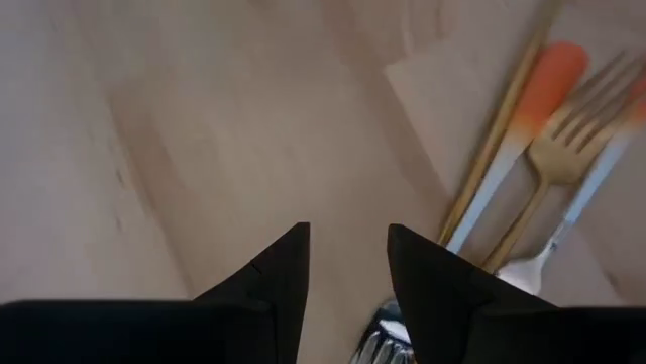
Query: what depth is the gold fork seen at [581, 125] at
1) 37 mm
2) 76 mm
3) 153 mm
4) 18 mm
Result: 3
Query: In the left-right direction, how far is the gold fork seen at [581, 125] from the fingers?
1) left: 111 mm
2) right: 111 mm
Result: 2
